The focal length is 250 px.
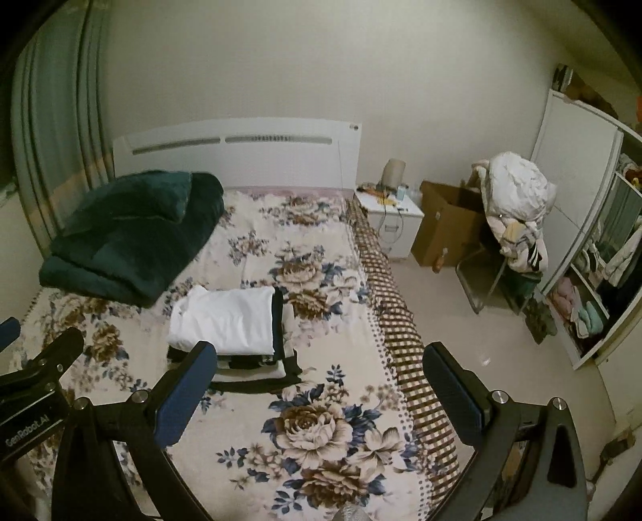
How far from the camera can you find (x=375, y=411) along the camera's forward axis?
2.039ft

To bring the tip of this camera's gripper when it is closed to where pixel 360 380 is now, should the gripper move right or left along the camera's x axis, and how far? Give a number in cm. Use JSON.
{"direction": "right", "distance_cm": 13.2}

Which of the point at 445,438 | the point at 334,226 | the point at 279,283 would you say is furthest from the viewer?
the point at 334,226

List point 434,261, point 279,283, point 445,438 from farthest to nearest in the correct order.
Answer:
point 434,261, point 279,283, point 445,438

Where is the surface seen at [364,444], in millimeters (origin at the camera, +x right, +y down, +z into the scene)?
(130, 479, 545)

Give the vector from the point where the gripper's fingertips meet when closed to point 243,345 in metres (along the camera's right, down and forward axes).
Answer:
(-0.192, 0.157, 0.467)

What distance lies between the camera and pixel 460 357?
1.319 m

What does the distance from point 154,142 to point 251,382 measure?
1.741 metres

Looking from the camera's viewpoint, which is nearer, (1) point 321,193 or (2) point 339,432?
(2) point 339,432

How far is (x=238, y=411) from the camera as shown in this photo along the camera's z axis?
573 mm

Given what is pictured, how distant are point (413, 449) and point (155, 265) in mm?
1162

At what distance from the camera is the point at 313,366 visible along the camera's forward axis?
0.713 meters

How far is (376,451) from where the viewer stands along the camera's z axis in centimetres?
53.0

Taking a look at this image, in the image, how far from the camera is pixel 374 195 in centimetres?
169.8

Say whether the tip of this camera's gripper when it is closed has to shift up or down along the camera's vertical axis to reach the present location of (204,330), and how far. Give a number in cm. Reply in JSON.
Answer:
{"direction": "down", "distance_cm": 12.2}

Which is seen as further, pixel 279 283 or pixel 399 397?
pixel 279 283

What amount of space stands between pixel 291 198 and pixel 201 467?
1.454m

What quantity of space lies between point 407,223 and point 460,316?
0.795 meters

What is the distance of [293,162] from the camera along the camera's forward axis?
1.525 meters

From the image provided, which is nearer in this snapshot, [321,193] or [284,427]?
[284,427]

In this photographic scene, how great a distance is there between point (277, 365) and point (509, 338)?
1807mm

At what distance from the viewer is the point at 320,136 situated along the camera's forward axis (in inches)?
56.78

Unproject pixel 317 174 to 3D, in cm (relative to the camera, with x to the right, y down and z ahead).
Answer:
(0.3, -66.2, 158.4)

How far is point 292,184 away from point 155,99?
4.192 ft

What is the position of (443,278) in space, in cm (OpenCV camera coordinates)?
(105.7, 6.1, 185.9)

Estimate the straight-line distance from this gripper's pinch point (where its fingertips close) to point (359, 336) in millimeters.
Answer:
725

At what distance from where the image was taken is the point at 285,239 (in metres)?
1.181
